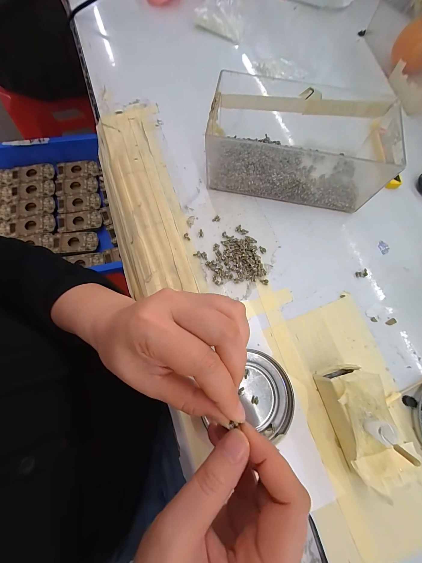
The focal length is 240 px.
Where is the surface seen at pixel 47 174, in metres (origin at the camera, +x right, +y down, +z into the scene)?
(-0.417, -0.272, 0.603)

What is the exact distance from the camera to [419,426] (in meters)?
0.207

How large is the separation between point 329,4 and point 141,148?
413mm

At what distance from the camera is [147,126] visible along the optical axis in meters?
0.306

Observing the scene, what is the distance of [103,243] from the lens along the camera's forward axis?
1.820 ft

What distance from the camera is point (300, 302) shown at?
9.43 inches

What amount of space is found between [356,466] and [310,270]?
0.165m

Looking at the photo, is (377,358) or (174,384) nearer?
(174,384)

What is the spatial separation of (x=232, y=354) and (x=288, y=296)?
130mm

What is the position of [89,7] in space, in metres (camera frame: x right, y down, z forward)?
(-0.181, -0.409, 0.353)

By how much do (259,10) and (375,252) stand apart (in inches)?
17.40

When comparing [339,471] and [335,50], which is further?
[335,50]

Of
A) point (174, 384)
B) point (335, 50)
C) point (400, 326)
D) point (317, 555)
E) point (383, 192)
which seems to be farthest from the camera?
point (335, 50)

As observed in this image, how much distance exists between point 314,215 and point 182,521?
0.921ft

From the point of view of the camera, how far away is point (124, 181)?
272 mm

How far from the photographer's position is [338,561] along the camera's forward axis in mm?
177

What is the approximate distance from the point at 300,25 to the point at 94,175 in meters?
0.520

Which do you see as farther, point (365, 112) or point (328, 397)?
point (365, 112)

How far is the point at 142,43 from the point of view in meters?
0.384

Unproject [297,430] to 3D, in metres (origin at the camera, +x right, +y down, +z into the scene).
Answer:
(0.074, 0.128, 0.203)

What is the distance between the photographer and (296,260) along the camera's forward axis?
25.4cm

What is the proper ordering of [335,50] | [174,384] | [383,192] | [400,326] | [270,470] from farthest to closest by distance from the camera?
[335,50] → [383,192] → [400,326] → [174,384] → [270,470]

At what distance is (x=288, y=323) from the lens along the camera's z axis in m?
0.233
